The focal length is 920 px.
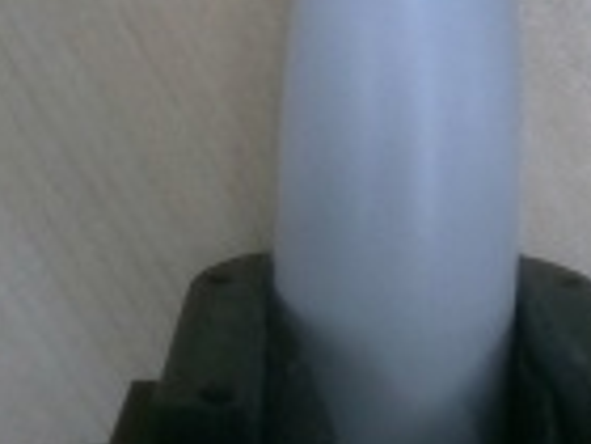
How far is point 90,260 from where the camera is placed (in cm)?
11.1

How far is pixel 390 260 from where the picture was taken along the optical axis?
0.255ft

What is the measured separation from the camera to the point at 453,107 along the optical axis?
7.7 cm

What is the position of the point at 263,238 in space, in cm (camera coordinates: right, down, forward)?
(-0.4, 0.2, 11.0)

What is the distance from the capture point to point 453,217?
7.8 centimetres

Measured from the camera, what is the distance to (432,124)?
7.7 centimetres

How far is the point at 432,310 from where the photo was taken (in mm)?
78

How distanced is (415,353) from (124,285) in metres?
0.045

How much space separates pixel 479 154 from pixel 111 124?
4.8 cm

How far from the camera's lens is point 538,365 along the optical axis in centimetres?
8.1

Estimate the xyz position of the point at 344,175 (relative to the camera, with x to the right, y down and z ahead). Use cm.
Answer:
(0.4, -0.4, 7.8)

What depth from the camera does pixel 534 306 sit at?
8.3cm

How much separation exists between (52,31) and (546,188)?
60mm

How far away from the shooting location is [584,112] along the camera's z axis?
0.351 ft

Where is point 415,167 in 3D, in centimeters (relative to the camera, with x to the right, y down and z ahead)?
(1.0, -0.5, 7.7)
